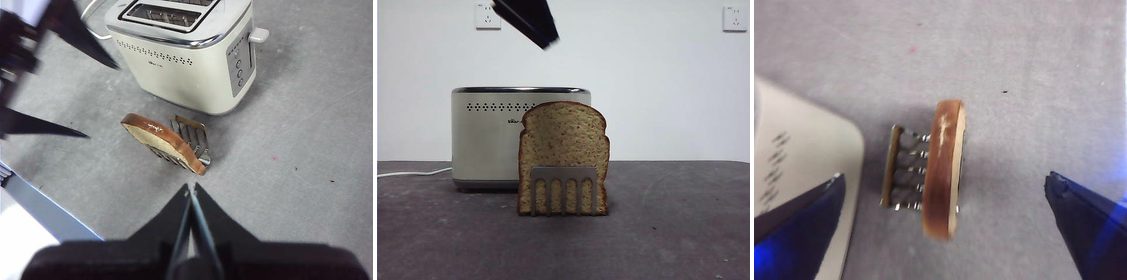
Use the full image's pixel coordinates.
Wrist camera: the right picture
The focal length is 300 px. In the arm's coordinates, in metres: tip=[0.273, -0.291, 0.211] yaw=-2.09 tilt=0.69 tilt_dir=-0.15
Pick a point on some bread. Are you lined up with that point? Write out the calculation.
Bread: pixel (944, 168)
Going straight down, the gripper lands at: (1001, 196)
Gap right in the image ≈ -0.020 m
Gap up in the image ≈ 0.015 m
Image right, in the arm's axes = (cos(yaw), sin(yaw)) = (cos(-2.09), sin(-2.09)) = (-0.496, -0.868)
Image up, in the arm's axes = (-sin(yaw), cos(yaw)) = (0.868, -0.496)
Move = gap right × image right + gap up × image up = -0.020 × (-0.496, -0.868) + 0.015 × (0.868, -0.496) = (0.023, 0.010) m
New position = tip + move = (0.273, -0.291) + (0.023, 0.010) = (0.296, -0.281) m
Length of the move = √(0.023² + 0.010²) = 0.025 m
Lined up (within 0.02 m)? 0.025 ≥ 0.02, so no
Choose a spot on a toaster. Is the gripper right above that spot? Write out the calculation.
Toaster: pixel (791, 161)
Going straight down, the gripper lands at: (1001, 196)
Gap right in the image ≈ -0.146 m
Gap up in the image ≈ 0.025 m
Image right, in the arm's axes = (cos(yaw), sin(yaw)) = (cos(-2.09), sin(-2.09)) = (-0.496, -0.868)
Image up, in the arm's axes = (-sin(yaw), cos(yaw)) = (0.868, -0.496)
Move = gap right × image right + gap up × image up = -0.146 × (-0.496, -0.868) + 0.025 × (0.868, -0.496) = (0.094, 0.114) m
New position = tip + move = (0.273, -0.291) + (0.094, 0.114) = (0.367, -0.177) m
Length of the move = √(0.094² + 0.114²) = 0.148 m
Lined up (within 0.02 m)? 0.148 ≥ 0.02, so no
